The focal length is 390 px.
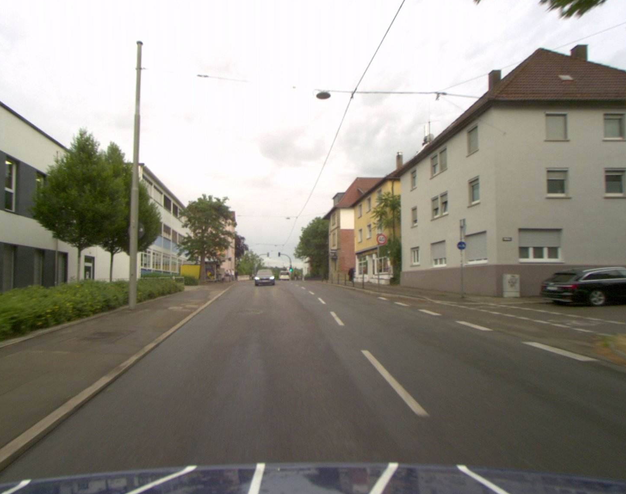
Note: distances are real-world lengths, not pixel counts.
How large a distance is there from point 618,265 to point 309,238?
175ft

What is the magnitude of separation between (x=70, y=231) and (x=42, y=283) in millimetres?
6544

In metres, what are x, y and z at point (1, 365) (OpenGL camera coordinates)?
(-5.05, -1.92, -5.62)

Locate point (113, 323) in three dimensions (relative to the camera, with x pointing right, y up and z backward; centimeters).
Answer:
(-562, -213, -1024)

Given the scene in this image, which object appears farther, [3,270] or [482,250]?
[482,250]

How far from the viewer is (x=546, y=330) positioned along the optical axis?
10.8 metres

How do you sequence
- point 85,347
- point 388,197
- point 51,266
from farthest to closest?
point 388,197
point 51,266
point 85,347

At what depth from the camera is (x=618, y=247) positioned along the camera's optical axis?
69.0 ft

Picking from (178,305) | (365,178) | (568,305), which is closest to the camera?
(178,305)

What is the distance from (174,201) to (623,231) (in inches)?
1599

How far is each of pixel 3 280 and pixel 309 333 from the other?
15.8m

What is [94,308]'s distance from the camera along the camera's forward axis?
10641 mm

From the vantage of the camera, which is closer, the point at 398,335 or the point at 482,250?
the point at 398,335

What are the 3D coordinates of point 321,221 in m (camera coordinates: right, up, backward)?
(0.94, 4.45, -71.90)

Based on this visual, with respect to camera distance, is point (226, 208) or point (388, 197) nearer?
point (388, 197)

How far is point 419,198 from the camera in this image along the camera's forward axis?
2988cm

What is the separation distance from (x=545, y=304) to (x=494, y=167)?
704 centimetres

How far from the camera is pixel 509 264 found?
66.5 feet

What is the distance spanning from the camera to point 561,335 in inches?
394

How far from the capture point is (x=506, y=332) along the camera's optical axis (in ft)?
32.8

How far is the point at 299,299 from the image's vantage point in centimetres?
1841

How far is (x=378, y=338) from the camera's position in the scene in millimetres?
8798

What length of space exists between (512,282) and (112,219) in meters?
18.8
